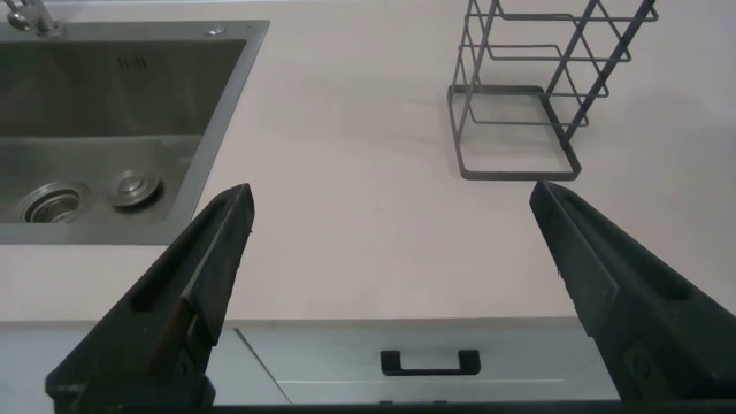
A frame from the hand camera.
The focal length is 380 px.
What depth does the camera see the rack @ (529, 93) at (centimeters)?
47.7

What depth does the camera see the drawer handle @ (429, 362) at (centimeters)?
42.4

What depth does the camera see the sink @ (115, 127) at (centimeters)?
69.1

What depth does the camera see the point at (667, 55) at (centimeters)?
56.4

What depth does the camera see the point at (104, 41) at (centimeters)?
58.5

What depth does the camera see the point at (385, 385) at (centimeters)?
51.8

